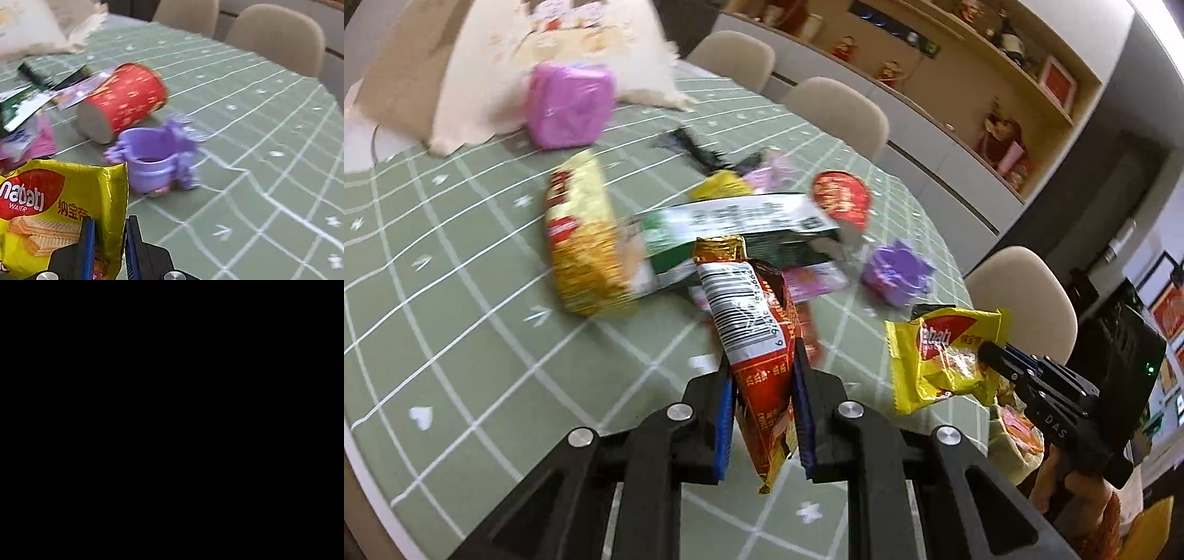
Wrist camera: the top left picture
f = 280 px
- Work out how far the purple plastic toy cup at <159, 164> is from pixel <125, 39>. (in inches) Format: JSON
- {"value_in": 20.3}
- At what distance from the camera does the red oval logo at <28, 191> appear? (in inches) Format: JSON
- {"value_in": 5.5}
- Say how far pixel <106, 129> is from the red oval logo at <28, 191>. (in inches) Format: JSON
- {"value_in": 5.4}
- Camera distance of pixel <110, 89>? (in inches) Format: JSON
- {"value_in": 10.9}
- Range to the purple plastic toy cup at <159, 164>? (in inches) Format: JSON
- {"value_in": 8.5}
